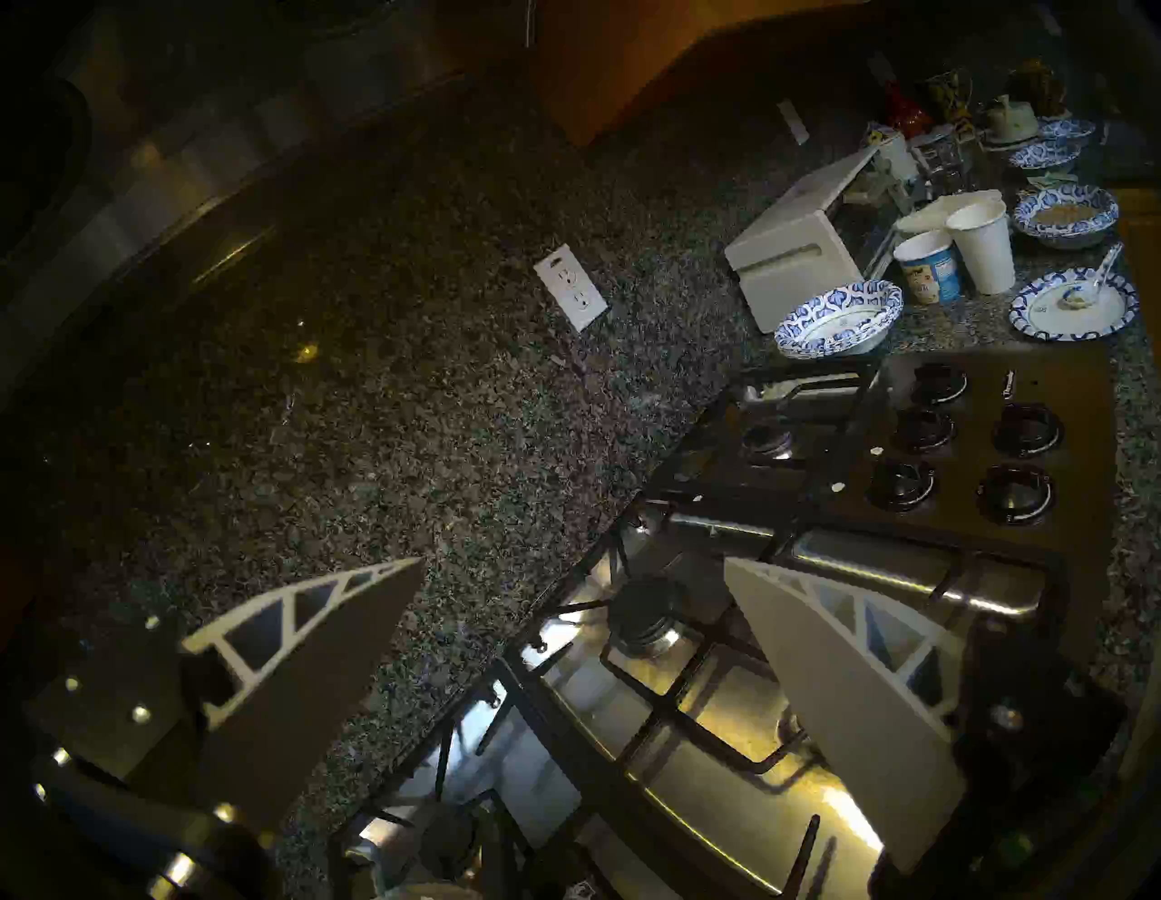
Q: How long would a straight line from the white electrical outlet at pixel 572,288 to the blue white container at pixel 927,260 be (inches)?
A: Approximately 19.9 in
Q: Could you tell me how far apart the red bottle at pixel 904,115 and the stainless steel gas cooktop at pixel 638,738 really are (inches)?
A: Approximately 65.2 in
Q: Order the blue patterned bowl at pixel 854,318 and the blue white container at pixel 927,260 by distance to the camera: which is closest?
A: The blue white container
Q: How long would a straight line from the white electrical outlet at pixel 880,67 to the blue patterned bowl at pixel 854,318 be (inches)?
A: Approximately 47.7 in
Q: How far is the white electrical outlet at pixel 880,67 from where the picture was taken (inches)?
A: Approximately 41.8 in
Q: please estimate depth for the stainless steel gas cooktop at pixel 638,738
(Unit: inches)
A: Approximately 13.2 in
